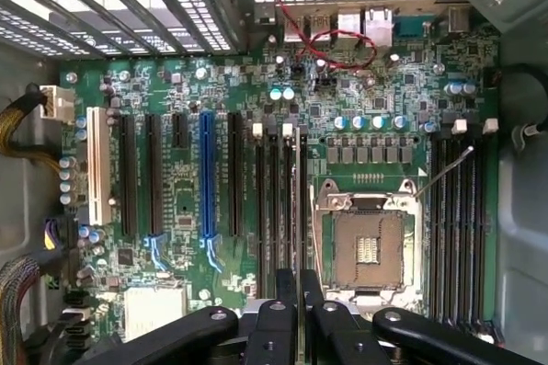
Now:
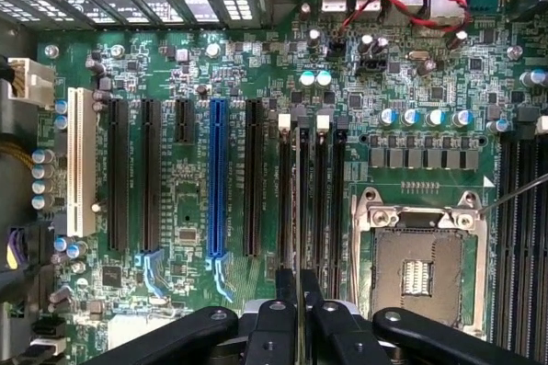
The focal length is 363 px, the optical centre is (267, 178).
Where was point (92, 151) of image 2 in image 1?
[107, 156]
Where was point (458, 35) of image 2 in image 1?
[391, 57]
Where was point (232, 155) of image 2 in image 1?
[218, 157]
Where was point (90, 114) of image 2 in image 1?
[104, 127]
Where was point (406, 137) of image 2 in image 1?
[356, 138]
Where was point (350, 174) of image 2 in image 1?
[313, 169]
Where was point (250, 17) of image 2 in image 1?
[228, 47]
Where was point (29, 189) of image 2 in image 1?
[58, 189]
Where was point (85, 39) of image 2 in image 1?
[98, 66]
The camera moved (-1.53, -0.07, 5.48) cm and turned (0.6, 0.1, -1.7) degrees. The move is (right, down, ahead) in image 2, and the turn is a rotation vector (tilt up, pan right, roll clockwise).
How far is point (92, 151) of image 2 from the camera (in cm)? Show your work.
Match in image 1: (107, 156)
Lens distortion: small
Without the rotation = (107, 156) rotated by (-0.6, -0.1, 1.7) degrees = (107, 155)
Parallax in x = 107 - 92 = 15 px
Pixels from centre = 107 - 267 = -160 px
Depth = (focal length * move right - pixels from centre * move ahead) / parallax = (363 * (-1.53) - (-160) * 5.48) / 15 = (-555.39 - (-876.8)) / 15 = 321.41 / 15 = 21.4 cm
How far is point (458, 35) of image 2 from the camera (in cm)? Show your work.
Match in image 1: (391, 57)
Lens distortion: small
Without the rotation = (391, 57) rotated by (-0.6, -0.1, 1.7) degrees = (393, 65)
Parallax in x = 393 - 458 = -65 px
Pixels from centre = 393 - 267 = 126 px
Depth = (focal length * move right - pixels from centre * move ahead) / parallax = (363 * (-1.53) - 126 * 5.48) / (-65) = (-555.39 - 690.48) / (-65) = -1245.87 / (-65) = 19.2 cm
